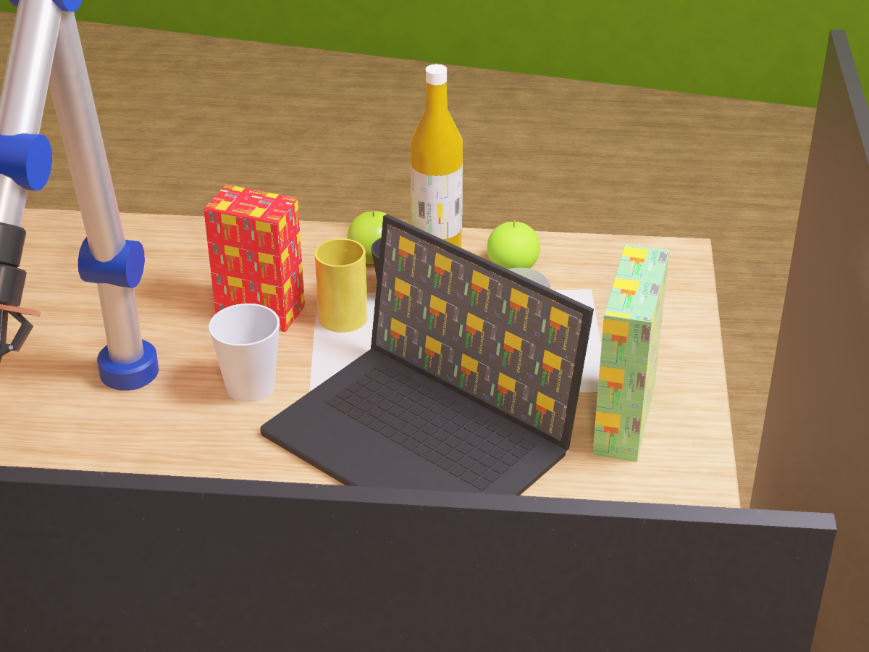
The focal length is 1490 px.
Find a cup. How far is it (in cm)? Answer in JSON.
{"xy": [249, 360], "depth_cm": 191.8}
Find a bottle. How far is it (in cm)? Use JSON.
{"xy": [437, 164], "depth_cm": 213.5}
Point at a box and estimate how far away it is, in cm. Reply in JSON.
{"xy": [630, 351], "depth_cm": 177.6}
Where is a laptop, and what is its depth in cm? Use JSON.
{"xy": [447, 378], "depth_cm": 197.0}
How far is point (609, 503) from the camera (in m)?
1.308
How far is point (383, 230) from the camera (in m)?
1.957
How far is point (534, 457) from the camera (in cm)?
186.4
